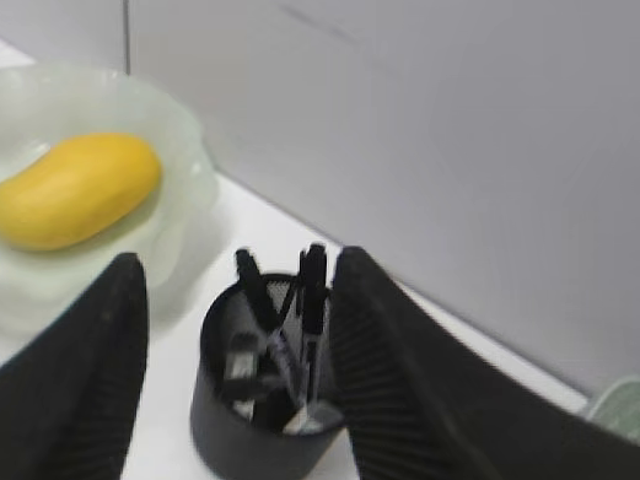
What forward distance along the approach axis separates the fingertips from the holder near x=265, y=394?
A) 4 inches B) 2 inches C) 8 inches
A
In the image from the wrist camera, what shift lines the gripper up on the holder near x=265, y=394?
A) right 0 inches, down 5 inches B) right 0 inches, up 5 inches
A
